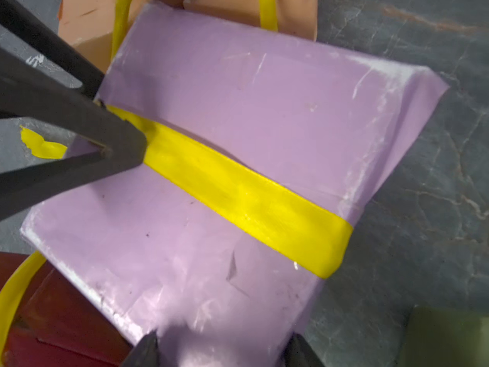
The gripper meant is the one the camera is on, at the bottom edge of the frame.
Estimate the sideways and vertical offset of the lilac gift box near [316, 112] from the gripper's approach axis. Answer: right: 1.4 inches; up: 2.9 inches
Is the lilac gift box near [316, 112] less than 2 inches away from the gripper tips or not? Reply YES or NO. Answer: NO
